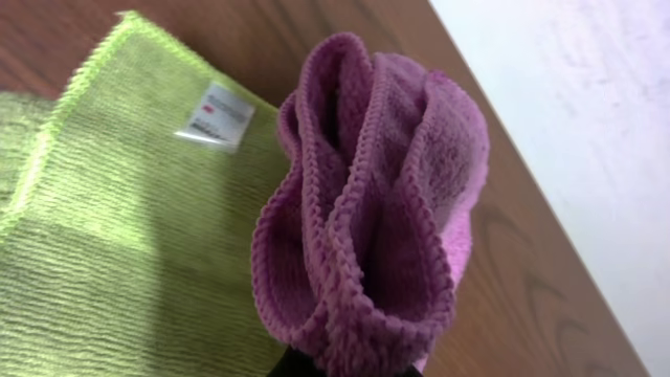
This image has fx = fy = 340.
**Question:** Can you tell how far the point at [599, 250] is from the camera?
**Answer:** The camera is 44.9 cm from the point at [599, 250].

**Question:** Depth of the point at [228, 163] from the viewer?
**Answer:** Roughly 19.1 cm from the viewpoint.

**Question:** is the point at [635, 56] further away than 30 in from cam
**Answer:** No.

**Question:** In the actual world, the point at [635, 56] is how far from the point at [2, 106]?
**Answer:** About 43.0 cm.

